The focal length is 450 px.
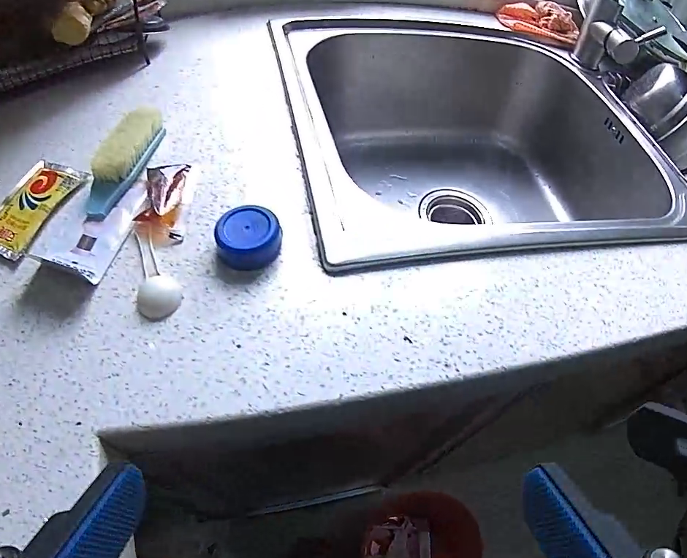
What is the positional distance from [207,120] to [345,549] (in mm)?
847

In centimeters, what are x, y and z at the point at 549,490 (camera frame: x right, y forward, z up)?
(4.8, 8.7, -4.8)

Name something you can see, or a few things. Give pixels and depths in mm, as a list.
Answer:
- white spoon [158,287]: 262 mm
- red bin [425,548]: 779 mm
- torn orange sachet [166,186]: 310 mm
- white flat wrapper [88,247]: 283 mm
- yellow packet [28,209]: 298 mm
- speckled counter [45,367]: 232 mm

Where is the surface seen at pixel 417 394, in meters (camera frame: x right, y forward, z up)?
(0.044, 0.252, -0.067)

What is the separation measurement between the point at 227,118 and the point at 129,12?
229 millimetres

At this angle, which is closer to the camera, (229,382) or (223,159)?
(229,382)

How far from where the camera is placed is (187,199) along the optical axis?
315mm

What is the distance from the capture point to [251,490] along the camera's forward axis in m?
0.590

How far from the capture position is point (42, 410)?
0.217m

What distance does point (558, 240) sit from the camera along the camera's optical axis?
31.3 cm

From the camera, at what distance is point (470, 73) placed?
582 mm

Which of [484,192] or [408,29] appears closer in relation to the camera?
[408,29]

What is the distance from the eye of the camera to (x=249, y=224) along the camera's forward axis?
28.1 cm

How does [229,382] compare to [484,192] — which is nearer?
[229,382]

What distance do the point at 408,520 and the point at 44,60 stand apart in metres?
0.990

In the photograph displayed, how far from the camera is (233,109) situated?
1.256 feet

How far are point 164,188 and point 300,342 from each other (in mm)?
160

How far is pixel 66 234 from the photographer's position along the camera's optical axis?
0.288 metres
